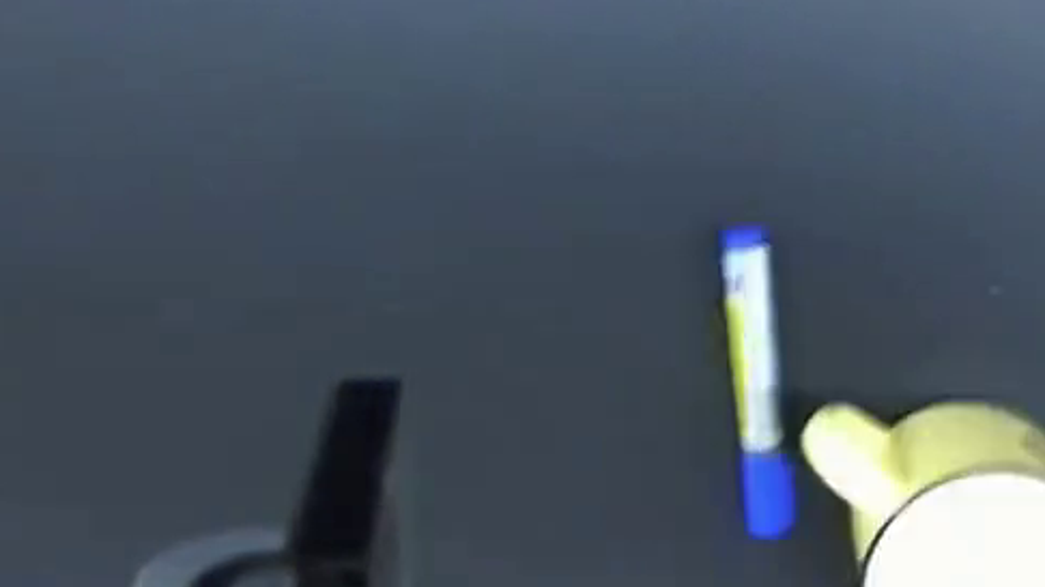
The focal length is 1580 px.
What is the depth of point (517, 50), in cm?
61.0
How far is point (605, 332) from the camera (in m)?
0.64
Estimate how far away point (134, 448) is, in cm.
67.0
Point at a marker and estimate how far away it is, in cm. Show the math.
Pixel: (742, 244)
Opposite edges: (743, 229), (771, 538)
Span in pixels = sqrt((771 - 743)^2 + (538 - 229)^2) = 310 px
Physical span: about 12.8 cm
Distance from the camera = focal length * physical span / span in pixels = 1580 * 12.8 / 310 = 65.2 cm
